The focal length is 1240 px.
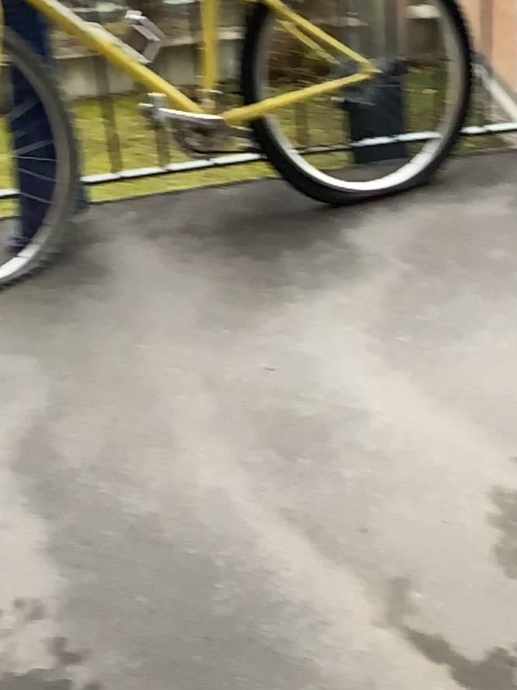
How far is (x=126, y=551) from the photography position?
211cm

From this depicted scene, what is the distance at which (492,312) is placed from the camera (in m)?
2.71

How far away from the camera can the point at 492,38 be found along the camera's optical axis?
327 centimetres

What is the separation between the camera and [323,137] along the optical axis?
10.5ft

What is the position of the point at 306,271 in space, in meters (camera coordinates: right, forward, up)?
(0.11, 2.94, 0.17)

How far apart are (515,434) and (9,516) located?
95 centimetres

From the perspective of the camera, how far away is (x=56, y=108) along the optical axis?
3045mm

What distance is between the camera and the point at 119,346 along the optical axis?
2.71m

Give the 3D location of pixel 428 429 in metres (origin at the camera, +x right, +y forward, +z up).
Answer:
(0.33, 2.35, -0.16)

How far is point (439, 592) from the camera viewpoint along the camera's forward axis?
1942 millimetres

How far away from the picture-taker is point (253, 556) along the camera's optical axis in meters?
2.06

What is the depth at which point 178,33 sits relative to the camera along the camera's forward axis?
120 inches

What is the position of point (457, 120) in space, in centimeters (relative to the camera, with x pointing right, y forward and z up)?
(53, 333, 60)
